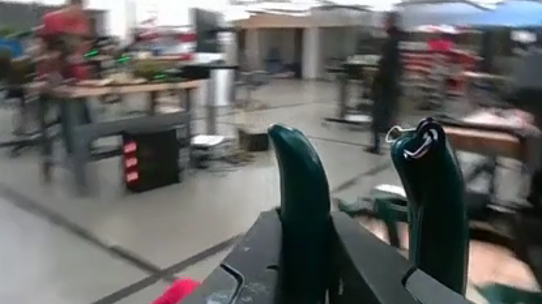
camera-nearest of point (68, 300) and point (321, 123) - point (68, 300)
point (56, 283) distance from viewpoint - 2.2 m
3D distance between point (247, 217) and point (56, 283) - 1.4 m
